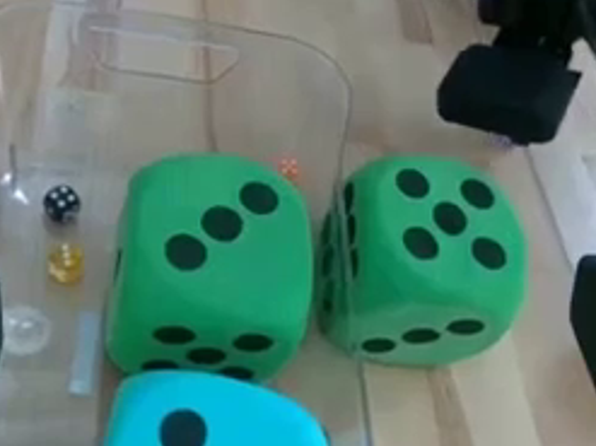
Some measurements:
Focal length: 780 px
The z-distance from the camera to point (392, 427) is 39.0 centimetres.
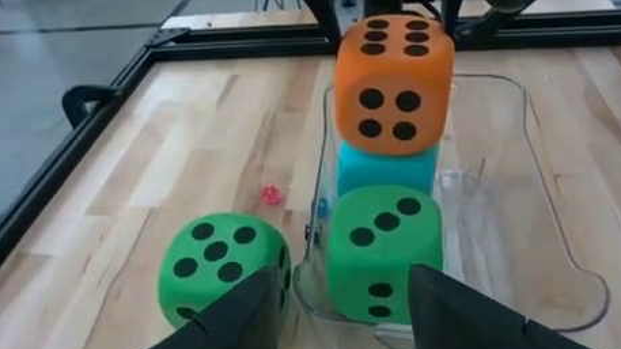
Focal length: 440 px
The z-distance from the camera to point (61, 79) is 287.7 centimetres.
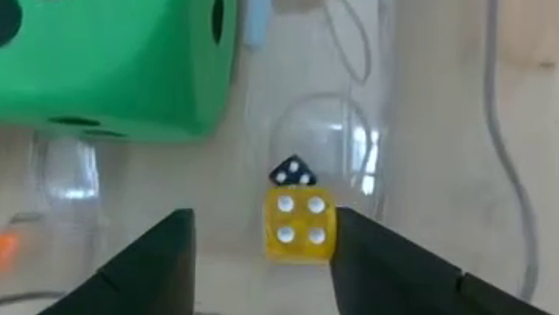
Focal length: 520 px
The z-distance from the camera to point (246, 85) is 21.0 centimetres.
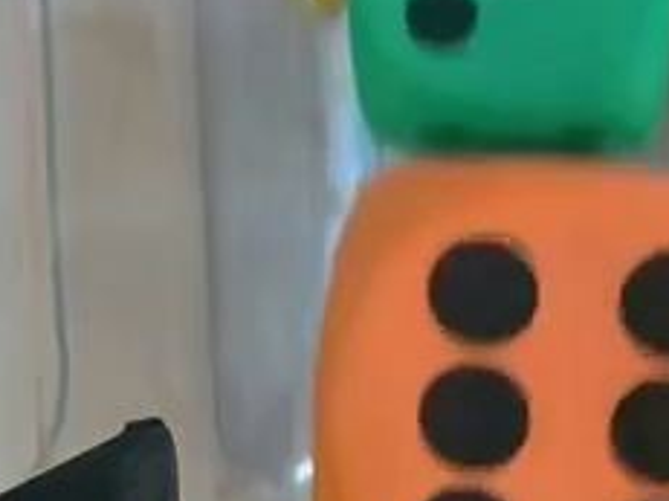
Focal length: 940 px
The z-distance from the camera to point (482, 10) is 22.2 centimetres.
